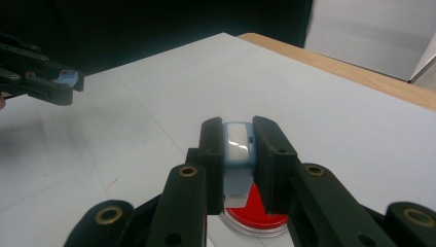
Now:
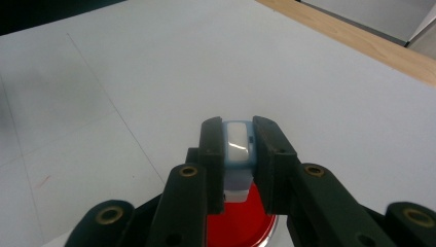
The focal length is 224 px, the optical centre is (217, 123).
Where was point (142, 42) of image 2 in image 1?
[178, 82]
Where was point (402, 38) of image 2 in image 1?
[403, 78]
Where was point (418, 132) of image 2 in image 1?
[413, 140]
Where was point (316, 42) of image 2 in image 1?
[320, 77]
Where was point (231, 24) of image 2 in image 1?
[249, 66]
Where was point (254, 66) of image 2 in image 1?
[271, 96]
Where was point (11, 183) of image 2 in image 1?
[88, 184]
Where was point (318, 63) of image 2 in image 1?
[323, 92]
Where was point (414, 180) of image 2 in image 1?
[414, 176]
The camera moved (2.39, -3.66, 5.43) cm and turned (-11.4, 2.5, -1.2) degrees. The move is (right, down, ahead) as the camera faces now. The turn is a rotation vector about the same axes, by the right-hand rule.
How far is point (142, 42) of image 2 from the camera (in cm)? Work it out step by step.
Same point in image 1: (178, 82)
Lens distortion: small
Without the rotation = (178, 82) rotated by (11.4, -2.5, 1.2) degrees = (167, 32)
Parallax in x = 167 - 142 = 25 px
Pixels from centre = 167 - 217 = -50 px
Depth = (focal length * move right - pixels from centre * move ahead) / parallax = (224 * 2.39 - (-50) * 5.43) / 25 = (535.36 - (-271.5)) / 25 = 806.86 / 25 = 32.3 cm
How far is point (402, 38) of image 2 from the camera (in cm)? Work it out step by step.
Same point in image 1: (403, 78)
Lens distortion: small
Without the rotation = (403, 78) rotated by (11.4, -2.5, 1.2) degrees = (399, 36)
Parallax in x = 399 - 402 = -3 px, too small to triangulate
Depth ~ 131.5 cm
